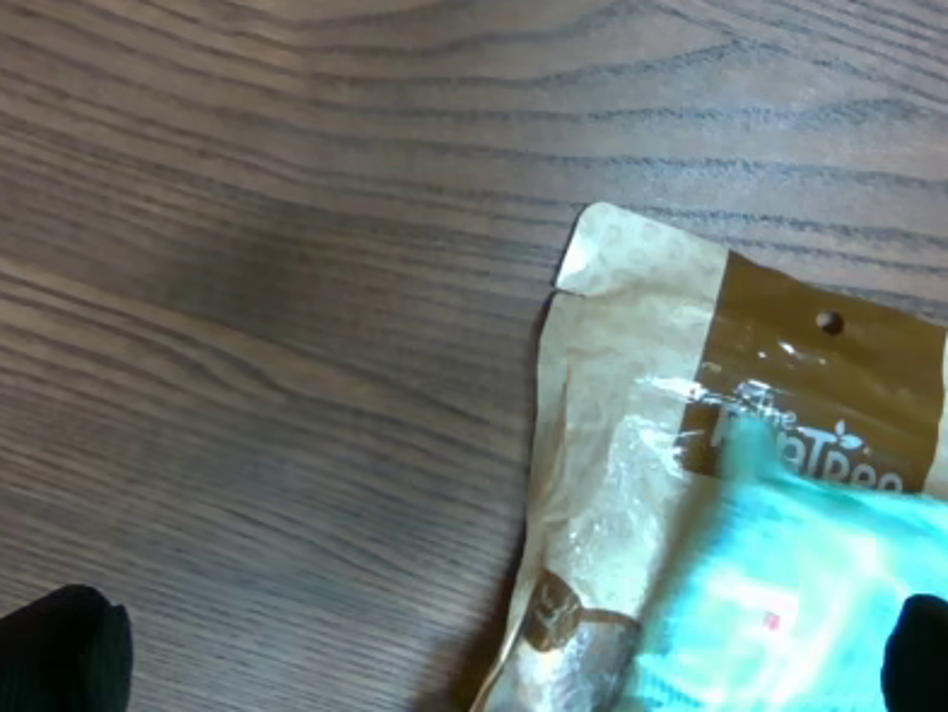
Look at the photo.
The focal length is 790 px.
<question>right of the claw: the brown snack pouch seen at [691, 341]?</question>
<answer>yes</answer>
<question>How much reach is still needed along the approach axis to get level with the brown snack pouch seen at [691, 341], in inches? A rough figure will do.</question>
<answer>5 in</answer>
